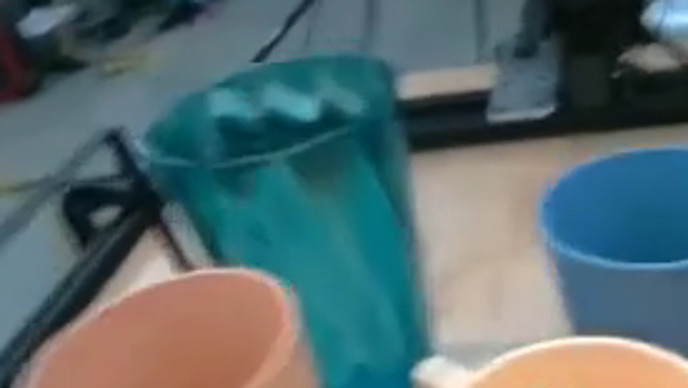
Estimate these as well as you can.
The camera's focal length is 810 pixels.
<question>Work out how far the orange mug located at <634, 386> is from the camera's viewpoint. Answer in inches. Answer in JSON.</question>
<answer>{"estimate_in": 9.0}</answer>
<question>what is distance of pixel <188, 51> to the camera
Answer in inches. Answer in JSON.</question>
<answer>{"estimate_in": 166.7}</answer>
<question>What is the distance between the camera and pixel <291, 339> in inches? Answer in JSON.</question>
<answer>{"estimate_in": 8.5}</answer>
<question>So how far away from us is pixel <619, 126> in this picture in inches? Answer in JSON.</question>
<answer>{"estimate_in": 25.5}</answer>
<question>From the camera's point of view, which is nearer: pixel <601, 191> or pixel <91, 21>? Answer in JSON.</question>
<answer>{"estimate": "pixel <601, 191>"}</answer>
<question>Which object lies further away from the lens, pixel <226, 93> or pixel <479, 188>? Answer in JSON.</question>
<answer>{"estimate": "pixel <479, 188>"}</answer>
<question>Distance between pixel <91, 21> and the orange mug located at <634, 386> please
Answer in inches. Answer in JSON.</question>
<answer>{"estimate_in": 185.9}</answer>
